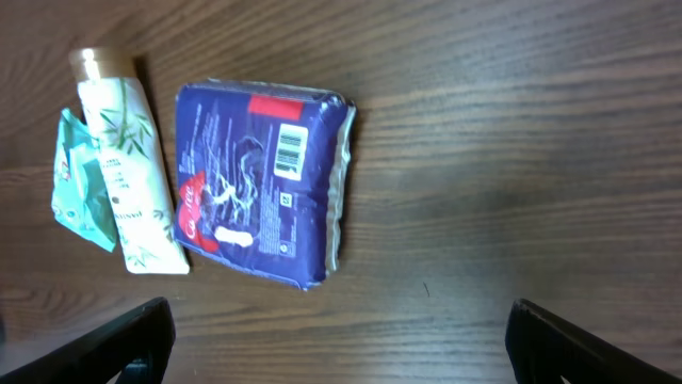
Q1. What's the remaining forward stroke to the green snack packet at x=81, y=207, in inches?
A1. roughly 9.0in

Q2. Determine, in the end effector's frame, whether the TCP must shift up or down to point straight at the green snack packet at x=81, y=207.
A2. down

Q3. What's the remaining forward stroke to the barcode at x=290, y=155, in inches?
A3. roughly 5.3in

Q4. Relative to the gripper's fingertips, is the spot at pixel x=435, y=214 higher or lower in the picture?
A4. higher

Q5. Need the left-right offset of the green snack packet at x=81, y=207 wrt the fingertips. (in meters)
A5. left: 0.256m

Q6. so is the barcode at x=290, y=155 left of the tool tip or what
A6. yep

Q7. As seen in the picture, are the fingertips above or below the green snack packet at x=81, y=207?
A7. below

